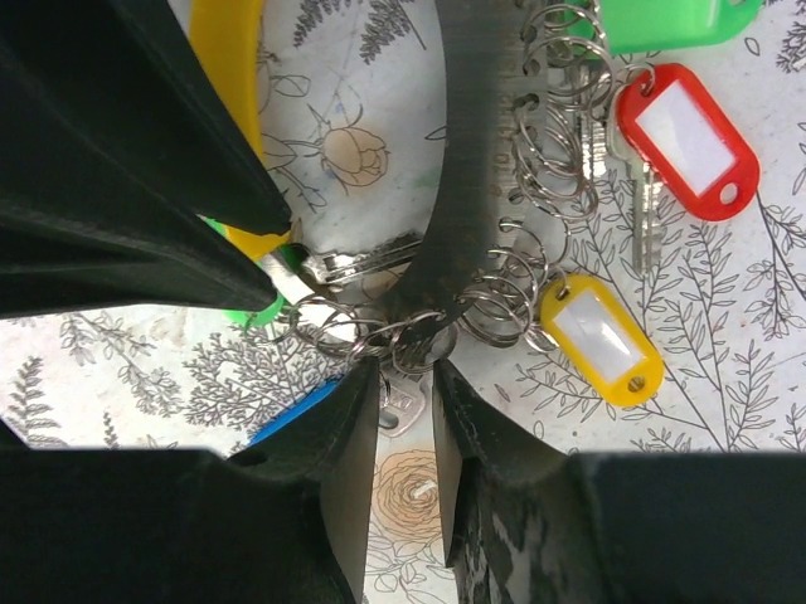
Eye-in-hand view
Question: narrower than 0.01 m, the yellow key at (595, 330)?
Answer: no

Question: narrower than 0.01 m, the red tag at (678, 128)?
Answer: no

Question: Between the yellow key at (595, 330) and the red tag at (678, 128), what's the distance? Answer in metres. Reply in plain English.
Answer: ~0.060 m

